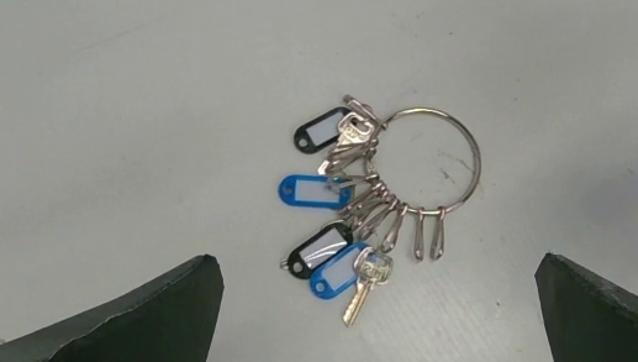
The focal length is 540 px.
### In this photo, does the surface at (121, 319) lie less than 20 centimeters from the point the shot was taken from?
yes

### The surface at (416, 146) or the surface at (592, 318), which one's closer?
The surface at (592, 318), I think.

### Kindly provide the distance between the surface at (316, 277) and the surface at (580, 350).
Close to 25.0 centimeters.

